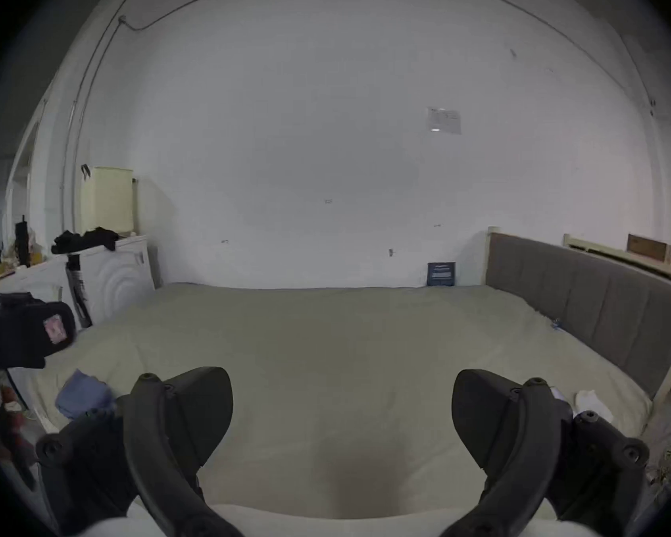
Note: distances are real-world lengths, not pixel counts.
Next, the distance between the spot at pixel (311, 181) and the spot at pixel (262, 350).
Answer:
89 centimeters.
What's the distance from my viewpoint to the spot at pixel (311, 181)?
Answer:
115 centimeters.
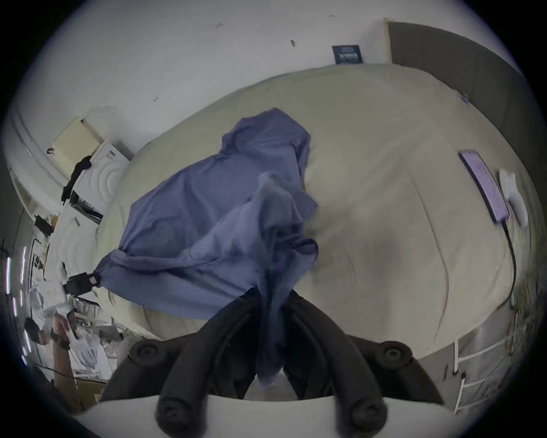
Next, the distance between the spot at pixel (303, 168) and the spot at pixel (358, 173).
Answer:
9 centimeters.
What's the distance from my viewpoint to the spot at pixel (358, 173)?
Answer:
22 centimeters.
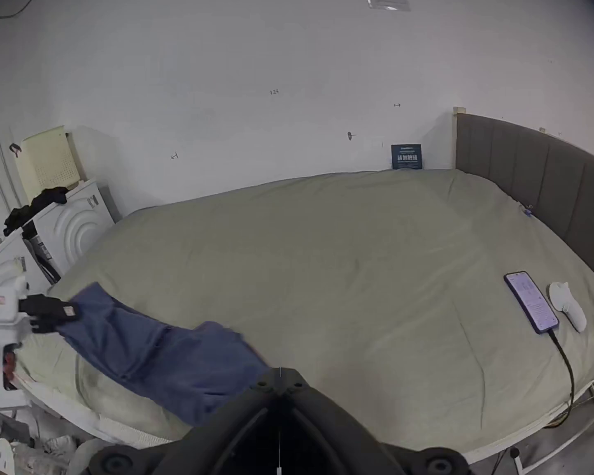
Next, the distance between the spot at pixel (213, 276) and the spot at pixel (136, 128).
Answer:
122 centimeters.
What's the distance from my viewpoint to the spot at pixel (213, 276)?
Answer:
54 centimeters.
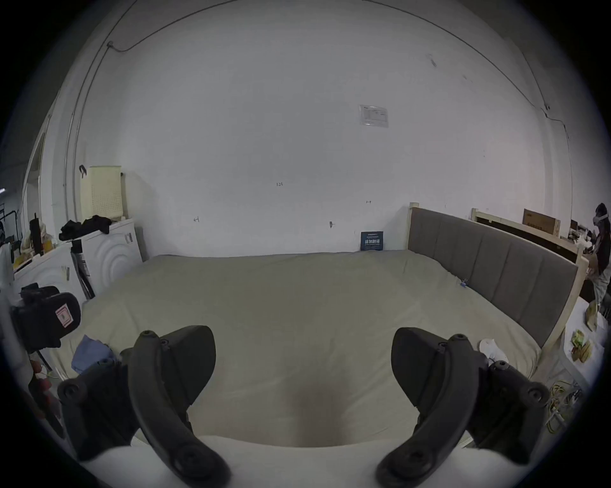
Next, the distance between the spot at pixel (240, 120) and the spot at pixel (317, 105).
Answer:
53 centimeters.
What's the distance from my viewpoint to the spot at pixel (216, 325)?
Answer:
52 centimeters.
